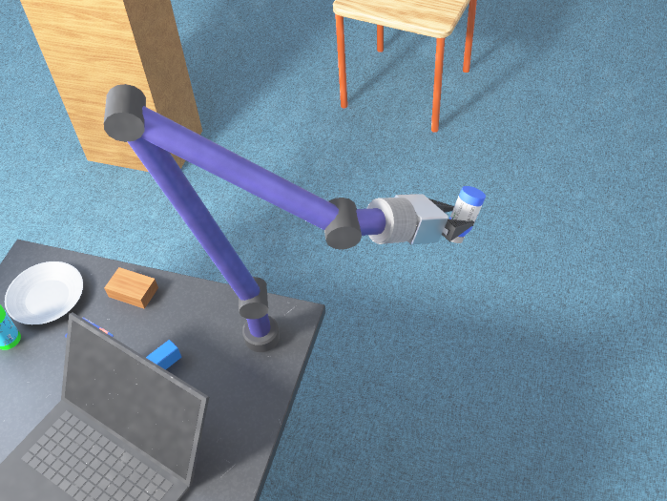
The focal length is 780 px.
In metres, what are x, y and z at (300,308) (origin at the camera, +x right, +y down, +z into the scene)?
(-0.068, 0.118, 1.580)

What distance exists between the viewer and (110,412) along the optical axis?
140.1 centimetres

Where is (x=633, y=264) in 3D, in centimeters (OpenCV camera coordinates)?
(97.9, 4.7, 251.9)

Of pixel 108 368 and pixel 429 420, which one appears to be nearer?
pixel 108 368

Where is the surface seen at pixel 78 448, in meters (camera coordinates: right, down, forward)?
(-0.457, 0.355, 1.404)

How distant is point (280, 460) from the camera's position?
85.43 inches

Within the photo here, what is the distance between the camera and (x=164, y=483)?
1353 mm

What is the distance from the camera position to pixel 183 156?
3.542 ft

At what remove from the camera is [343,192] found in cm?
278.4

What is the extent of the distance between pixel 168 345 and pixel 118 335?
131 millimetres

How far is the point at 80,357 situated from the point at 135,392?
135 millimetres

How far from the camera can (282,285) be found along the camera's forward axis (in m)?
2.541

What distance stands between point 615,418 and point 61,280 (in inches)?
60.46

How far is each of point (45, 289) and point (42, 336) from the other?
0.115 m

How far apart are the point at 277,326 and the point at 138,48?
4.257 ft

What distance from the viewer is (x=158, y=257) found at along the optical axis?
8.672ft

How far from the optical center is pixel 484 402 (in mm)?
2246

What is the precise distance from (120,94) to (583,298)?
5.928ft

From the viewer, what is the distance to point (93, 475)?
1369 mm
